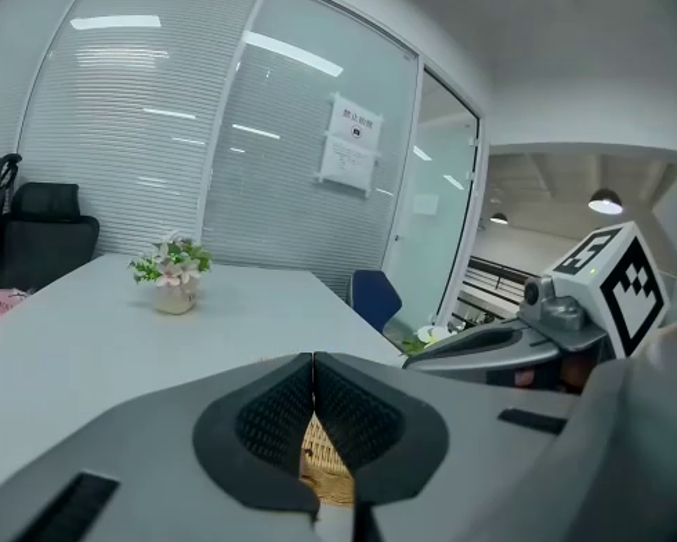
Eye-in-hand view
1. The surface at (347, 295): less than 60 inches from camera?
yes
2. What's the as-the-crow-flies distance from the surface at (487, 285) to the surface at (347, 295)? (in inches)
71.8 inches
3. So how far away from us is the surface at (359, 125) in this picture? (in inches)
39.4 inches
